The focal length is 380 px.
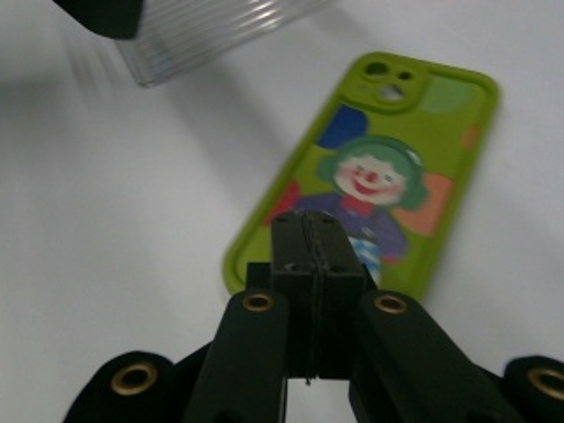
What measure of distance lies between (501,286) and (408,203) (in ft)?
0.151

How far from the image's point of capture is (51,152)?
0.221 m

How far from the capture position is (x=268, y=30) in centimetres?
25.3

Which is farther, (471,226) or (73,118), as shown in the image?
(73,118)

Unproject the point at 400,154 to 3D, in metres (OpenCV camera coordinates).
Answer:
(0.053, -0.025, 0.173)

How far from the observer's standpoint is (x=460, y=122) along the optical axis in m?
0.178

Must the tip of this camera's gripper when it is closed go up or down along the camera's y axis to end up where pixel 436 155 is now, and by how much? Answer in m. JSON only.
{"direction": "up", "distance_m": 0.031}

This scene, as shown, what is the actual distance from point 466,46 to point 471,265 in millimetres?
135

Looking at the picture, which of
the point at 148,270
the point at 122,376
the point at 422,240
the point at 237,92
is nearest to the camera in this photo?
the point at 122,376

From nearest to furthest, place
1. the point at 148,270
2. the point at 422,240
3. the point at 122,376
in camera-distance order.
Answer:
the point at 122,376
the point at 422,240
the point at 148,270

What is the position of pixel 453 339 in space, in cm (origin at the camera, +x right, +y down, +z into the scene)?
(6.2, 4.6, 14.1)

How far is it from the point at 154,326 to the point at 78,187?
96 millimetres

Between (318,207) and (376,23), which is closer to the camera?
(318,207)

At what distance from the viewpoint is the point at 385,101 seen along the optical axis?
0.189 m

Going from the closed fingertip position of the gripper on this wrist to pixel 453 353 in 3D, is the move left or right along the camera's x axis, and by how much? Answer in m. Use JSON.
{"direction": "right", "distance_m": 0.022}

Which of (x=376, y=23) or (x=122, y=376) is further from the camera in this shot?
(x=376, y=23)

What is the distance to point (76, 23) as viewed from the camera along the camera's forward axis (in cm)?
29.3

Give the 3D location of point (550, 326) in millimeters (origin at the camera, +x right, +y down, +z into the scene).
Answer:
(95, 41, 139)

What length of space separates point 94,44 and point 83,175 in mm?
124

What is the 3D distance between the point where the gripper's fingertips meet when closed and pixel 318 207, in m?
0.053

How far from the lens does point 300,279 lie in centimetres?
7.4

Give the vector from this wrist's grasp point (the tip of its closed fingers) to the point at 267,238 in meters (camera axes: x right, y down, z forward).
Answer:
(-0.010, 0.005, 0.046)

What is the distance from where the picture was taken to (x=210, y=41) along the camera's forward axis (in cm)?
25.4

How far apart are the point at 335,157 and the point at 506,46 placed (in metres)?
0.125

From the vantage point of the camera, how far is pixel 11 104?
251mm

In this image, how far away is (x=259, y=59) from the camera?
0.238 metres

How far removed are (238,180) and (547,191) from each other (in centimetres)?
13.6
